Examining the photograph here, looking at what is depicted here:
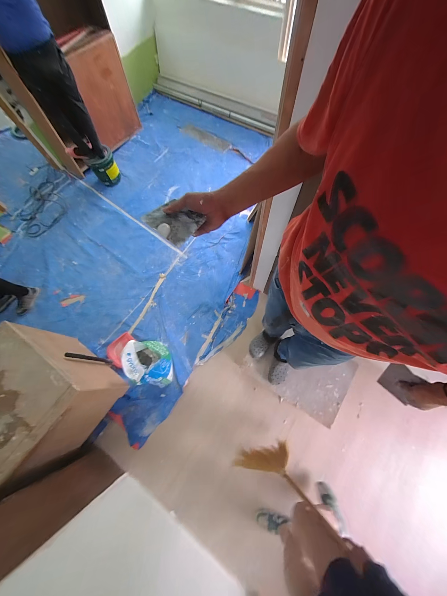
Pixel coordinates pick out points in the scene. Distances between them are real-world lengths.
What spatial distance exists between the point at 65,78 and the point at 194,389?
267.0cm

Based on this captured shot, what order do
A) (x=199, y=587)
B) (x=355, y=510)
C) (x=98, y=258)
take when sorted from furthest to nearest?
1. (x=98, y=258)
2. (x=355, y=510)
3. (x=199, y=587)

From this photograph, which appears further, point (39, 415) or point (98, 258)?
point (98, 258)

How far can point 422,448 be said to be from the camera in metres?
1.645

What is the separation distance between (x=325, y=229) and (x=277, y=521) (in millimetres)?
1970

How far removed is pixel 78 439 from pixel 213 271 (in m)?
1.678

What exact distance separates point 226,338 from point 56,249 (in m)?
1.963

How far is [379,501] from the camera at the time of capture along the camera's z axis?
1.480 meters

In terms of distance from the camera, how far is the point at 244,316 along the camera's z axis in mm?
2044

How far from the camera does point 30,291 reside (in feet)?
6.742

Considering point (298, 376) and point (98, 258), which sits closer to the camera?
point (298, 376)

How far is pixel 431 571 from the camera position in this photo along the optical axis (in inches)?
52.29

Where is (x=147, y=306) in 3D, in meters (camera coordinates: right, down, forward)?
(-0.728, 0.085, 2.071)

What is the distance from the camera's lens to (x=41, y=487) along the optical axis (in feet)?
3.546

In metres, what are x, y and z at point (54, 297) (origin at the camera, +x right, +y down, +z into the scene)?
(-1.633, -0.002, 2.092)

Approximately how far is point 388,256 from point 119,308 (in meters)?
2.192

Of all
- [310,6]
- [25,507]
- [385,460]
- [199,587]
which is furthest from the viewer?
[385,460]

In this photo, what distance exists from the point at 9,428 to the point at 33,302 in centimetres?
135.9

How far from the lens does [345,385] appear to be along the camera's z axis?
1.283m

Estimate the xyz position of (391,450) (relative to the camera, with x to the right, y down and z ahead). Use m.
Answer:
(1.274, 1.153, 1.638)

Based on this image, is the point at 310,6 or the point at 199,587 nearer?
the point at 310,6

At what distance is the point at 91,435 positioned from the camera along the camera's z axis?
5.226ft

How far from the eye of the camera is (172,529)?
4.635ft
